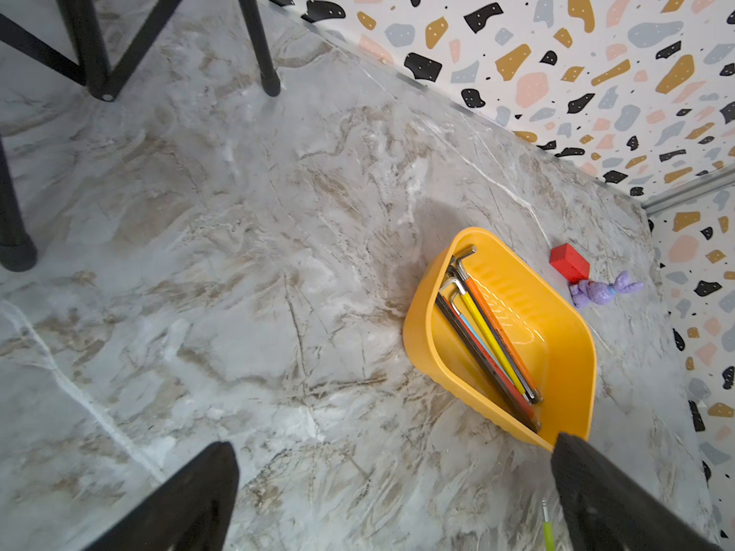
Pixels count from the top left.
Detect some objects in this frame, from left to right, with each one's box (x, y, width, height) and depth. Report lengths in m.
yellow plastic bin: [403, 228, 194, 223], 0.438 m
red cube: [550, 243, 40, 40], 0.496 m
purple plush toy: [569, 271, 75, 39], 0.500 m

